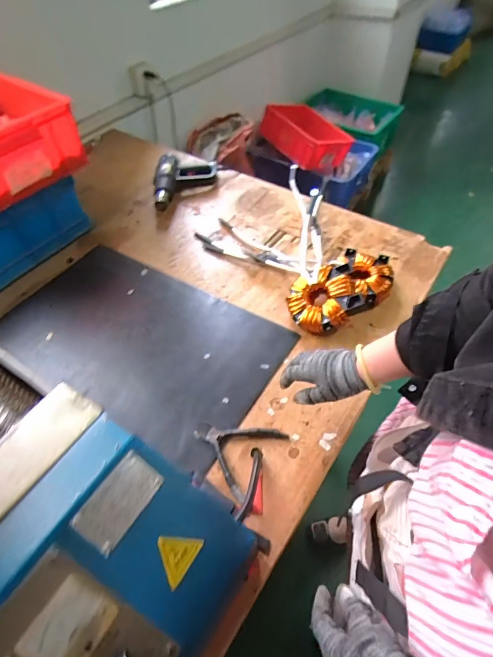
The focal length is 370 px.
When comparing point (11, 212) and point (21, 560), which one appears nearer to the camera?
point (21, 560)

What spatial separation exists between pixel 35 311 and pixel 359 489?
2.486 feet

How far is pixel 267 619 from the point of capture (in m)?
1.070

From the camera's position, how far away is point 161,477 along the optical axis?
404 mm

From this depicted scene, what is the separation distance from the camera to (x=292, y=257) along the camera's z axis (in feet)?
2.776

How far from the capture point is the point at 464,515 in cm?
20.1

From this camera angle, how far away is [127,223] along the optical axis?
1.010 metres

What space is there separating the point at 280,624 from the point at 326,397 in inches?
36.33

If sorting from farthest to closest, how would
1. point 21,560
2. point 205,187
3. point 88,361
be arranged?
point 205,187, point 88,361, point 21,560

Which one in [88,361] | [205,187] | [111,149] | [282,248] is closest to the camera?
[88,361]

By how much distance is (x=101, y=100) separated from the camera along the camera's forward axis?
1287mm

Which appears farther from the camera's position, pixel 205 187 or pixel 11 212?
pixel 205 187

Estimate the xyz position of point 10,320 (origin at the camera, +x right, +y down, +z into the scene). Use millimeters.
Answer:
(-513, -18, 811)

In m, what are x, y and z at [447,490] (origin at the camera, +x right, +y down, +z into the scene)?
(0.118, 0.095, 0.220)

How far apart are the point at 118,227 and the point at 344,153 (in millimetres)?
1396

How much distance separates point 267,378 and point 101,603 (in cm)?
43.2

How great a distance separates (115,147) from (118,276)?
0.615 m

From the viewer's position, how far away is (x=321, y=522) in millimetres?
1163

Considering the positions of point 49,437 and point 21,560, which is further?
point 49,437

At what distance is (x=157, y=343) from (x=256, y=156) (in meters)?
1.589

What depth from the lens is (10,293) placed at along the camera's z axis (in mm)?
838

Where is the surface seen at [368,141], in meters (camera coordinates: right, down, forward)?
(0.677, -1.033, 2.072)

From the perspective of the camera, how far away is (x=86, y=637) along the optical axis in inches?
13.14
